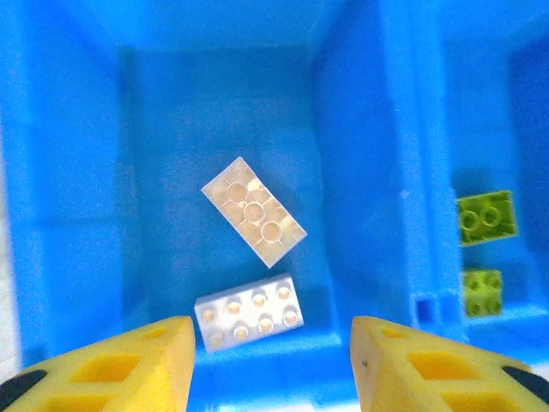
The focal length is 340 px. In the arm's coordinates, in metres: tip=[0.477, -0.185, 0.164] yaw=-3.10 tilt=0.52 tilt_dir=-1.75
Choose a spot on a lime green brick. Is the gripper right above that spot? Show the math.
Lime green brick: pixel (486, 215)
Going straight down, the gripper lands at: (245, 269)
Offset right in the picture ≈ 0.165 m
Offset up in the picture ≈ 0.036 m
Picture right, in the arm's axes = (cos(yaw), sin(yaw)) = (cos(-3.10), sin(-3.10)) = (-0.999, -0.042)
Picture up, in the arm's axes = (-sin(yaw), cos(yaw)) = (0.042, -0.999)
Move = offset right × picture right + offset up × picture up = 0.165 × (-0.999, -0.042) + 0.036 × (0.042, -0.999) = (-0.163, -0.043) m
Target = tip + move = (0.477, -0.185) + (-0.163, -0.043) = (0.314, -0.228) m
Distance to move = √((-0.163)² + (-0.043)²) = 0.169 m
Lined up (within 0.02 m)? 0.169 ≥ 0.02, so no
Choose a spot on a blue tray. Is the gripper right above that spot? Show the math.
Blue tray: pixel (378, 112)
Going straight down, the gripper lands at: (245, 269)
Offset right in the picture ≈ 0.052 m
Offset up in the picture ≈ 0.079 m
Picture right, in the arm's axes = (cos(yaw), sin(yaw)) = (cos(-3.10), sin(-3.10)) = (-0.999, -0.042)
Picture up, in the arm's axes = (-sin(yaw), cos(yaw)) = (0.042, -0.999)
Move = offset right × picture right + offset up × picture up = 0.052 × (-0.999, -0.042) + 0.079 × (0.042, -0.999) = (-0.049, -0.081) m
Target = tip + move = (0.477, -0.185) + (-0.049, -0.081) = (0.428, -0.266) m
Distance to move = √((-0.049)² + (-0.081)²) = 0.095 m
Lined up (within 0.02 m)? 0.095 ≥ 0.02, so no
